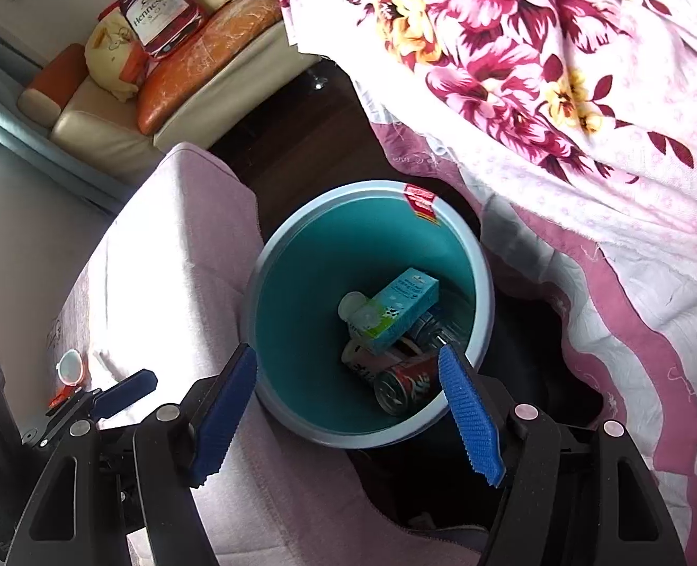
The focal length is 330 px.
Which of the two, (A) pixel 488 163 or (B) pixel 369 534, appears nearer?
(A) pixel 488 163

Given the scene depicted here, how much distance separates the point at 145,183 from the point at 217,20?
2.917 feet

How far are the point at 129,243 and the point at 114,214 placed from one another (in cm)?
89.1

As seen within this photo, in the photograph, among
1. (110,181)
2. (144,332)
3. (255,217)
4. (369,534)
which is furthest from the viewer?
(110,181)

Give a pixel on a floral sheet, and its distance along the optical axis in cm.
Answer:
[566,57], 11.2 cm

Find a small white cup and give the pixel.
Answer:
(71,367)

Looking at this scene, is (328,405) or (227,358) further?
(328,405)

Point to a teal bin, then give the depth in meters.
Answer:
(301, 264), 0.356 meters

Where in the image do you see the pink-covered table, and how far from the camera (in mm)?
(169,285), 289 mm

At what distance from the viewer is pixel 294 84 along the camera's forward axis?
43.42 inches

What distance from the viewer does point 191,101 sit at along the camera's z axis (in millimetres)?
831

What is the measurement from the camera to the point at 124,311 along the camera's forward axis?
0.324 m

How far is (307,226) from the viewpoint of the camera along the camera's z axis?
0.331 metres

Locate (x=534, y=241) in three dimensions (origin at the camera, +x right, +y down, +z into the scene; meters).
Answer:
(0.176, -0.037, 0.271)

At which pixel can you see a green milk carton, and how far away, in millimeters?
(396, 309), 385 millimeters

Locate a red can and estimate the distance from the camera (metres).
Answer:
[404, 383], 0.336 metres

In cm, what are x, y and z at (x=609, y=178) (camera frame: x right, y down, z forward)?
(14.0, -5.4, 12.6)

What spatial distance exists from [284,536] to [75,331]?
490 mm

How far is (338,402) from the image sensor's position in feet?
1.098

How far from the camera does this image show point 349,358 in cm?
40.6

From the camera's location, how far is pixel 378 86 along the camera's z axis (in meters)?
0.321

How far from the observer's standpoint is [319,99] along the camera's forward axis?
1066mm

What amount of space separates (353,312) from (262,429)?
0.218m
